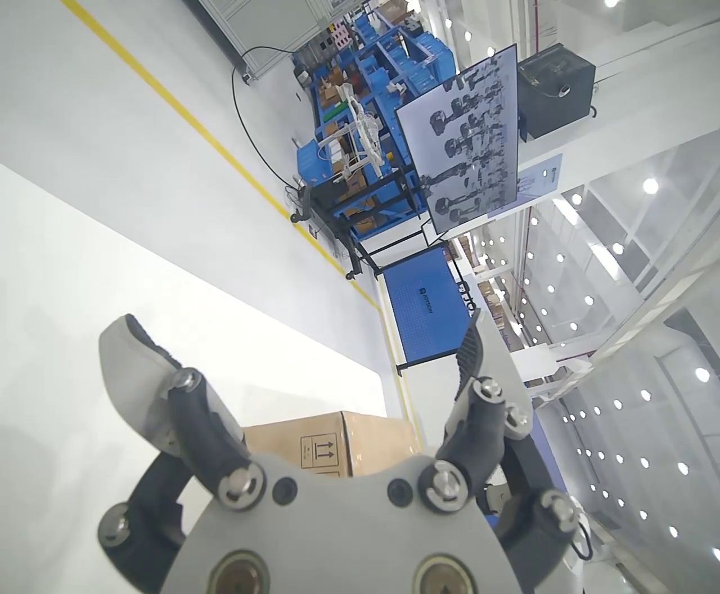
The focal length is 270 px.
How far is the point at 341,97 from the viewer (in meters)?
4.01

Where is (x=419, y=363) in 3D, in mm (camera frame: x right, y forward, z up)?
(913, 3261, -750)

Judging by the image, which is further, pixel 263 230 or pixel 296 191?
pixel 296 191

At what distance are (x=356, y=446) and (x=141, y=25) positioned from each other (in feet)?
7.92

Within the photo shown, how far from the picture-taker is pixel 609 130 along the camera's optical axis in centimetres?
261.5

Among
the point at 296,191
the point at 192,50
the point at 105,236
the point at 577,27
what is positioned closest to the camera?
the point at 105,236

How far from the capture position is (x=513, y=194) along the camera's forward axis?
247.0 centimetres

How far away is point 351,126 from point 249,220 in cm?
168.5

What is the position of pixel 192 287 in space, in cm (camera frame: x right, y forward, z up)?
(-21.4, 37.5, 2.0)

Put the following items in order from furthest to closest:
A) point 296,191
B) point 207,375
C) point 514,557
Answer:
point 296,191 → point 207,375 → point 514,557

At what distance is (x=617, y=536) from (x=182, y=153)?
8.07 meters

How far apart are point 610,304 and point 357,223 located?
4723 mm

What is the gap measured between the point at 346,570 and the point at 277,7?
3.16 meters

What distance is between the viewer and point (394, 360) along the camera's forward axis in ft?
11.17

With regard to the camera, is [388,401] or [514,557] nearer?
[514,557]

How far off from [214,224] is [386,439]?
1.41 meters

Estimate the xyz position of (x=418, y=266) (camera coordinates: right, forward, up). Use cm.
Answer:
(105.4, 380.0, 50.0)

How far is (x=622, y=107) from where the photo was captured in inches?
99.64

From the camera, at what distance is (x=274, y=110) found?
2.82 meters

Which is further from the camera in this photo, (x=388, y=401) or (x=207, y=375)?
(x=388, y=401)

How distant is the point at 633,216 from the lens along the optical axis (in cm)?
367.8

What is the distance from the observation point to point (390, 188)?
2.68m

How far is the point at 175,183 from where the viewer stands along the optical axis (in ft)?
4.21
